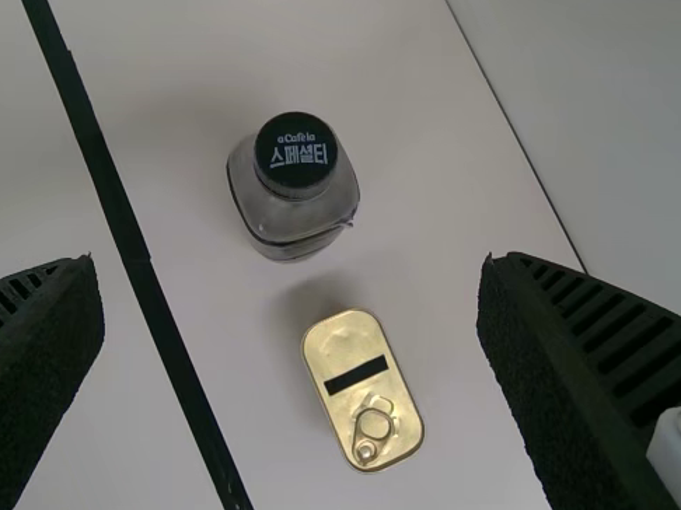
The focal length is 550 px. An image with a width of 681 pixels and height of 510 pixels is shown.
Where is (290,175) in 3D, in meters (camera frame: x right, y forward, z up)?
(-0.023, 0.252, 0.036)

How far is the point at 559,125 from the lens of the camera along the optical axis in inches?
15.69

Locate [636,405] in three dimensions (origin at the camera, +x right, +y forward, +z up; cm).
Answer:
(3.8, 7.2, -1.9)

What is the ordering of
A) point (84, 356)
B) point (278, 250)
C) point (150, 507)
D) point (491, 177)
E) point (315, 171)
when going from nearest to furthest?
point (84, 356) → point (315, 171) → point (278, 250) → point (150, 507) → point (491, 177)

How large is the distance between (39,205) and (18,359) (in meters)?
0.361

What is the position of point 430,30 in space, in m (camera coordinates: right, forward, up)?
(0.076, 0.455, 0.189)

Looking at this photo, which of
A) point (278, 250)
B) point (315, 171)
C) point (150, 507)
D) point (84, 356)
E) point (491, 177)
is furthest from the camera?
point (491, 177)

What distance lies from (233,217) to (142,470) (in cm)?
18.6

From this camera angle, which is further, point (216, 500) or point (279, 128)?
point (216, 500)

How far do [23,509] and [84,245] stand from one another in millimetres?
180

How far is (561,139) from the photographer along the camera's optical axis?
405 mm

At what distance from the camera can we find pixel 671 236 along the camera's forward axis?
1.131 ft

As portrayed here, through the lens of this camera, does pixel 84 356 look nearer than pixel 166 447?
Yes

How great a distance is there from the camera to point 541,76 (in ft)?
1.298

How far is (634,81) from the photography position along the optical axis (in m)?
0.322

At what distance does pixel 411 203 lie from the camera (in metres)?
0.428

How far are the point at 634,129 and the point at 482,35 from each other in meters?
0.156

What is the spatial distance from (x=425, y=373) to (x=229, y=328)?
14.7 centimetres

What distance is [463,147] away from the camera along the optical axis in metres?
0.441

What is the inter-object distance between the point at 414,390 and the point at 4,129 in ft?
1.183

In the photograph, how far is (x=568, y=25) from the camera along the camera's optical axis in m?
0.352

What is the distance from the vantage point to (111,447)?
37.6 cm

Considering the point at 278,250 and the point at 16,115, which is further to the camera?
the point at 16,115
